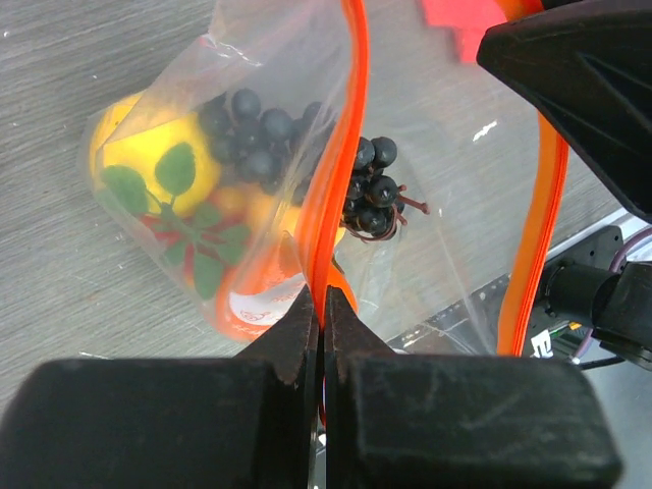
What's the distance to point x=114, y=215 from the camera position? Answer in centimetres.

Roughly 29.6 centimetres from the viewpoint.

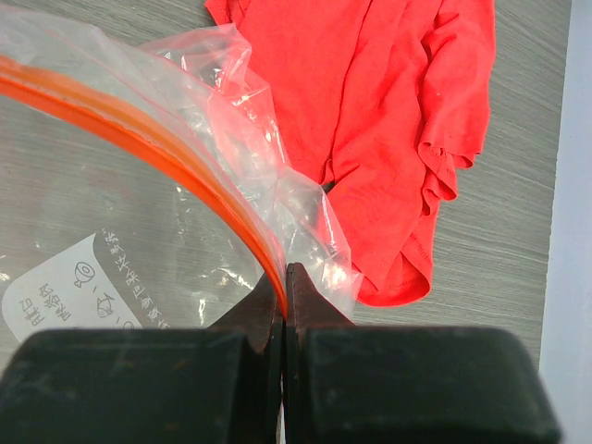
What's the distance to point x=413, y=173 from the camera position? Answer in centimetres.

Roughly 31.0 centimetres from the viewpoint.

